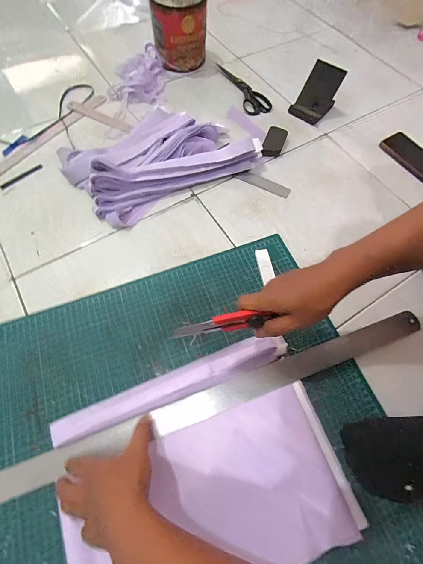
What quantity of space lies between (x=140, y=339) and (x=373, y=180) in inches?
25.07

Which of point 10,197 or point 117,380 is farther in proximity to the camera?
point 10,197

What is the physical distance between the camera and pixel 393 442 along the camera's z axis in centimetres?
40.3

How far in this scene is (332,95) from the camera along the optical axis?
2.355ft

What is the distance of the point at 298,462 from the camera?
1.242ft

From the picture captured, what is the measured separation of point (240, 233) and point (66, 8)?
1.159 m

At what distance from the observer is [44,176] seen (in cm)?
58.8

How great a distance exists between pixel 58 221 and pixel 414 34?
50.72 inches

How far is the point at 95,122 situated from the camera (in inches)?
25.40

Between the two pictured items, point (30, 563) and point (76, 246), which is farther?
point (76, 246)

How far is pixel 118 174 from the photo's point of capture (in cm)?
55.2

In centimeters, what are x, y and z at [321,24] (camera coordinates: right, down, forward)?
(41.3, -97.2, 99.6)

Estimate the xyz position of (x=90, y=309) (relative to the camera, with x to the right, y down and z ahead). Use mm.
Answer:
(-216, 49, 471)

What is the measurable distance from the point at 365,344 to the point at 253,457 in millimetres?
269

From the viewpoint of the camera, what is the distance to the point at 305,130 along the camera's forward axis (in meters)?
0.700

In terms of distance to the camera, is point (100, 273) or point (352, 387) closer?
point (352, 387)

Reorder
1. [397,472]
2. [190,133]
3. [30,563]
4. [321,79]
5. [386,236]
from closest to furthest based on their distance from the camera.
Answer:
[386,236]
[30,563]
[397,472]
[190,133]
[321,79]

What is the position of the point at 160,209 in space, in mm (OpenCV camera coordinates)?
(-111, -159, 576)

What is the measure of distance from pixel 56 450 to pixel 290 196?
0.633 m

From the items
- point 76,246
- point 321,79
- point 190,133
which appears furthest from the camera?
point 321,79

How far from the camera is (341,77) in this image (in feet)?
2.233

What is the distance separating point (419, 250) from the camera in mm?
291

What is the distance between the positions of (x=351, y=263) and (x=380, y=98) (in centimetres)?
74.4
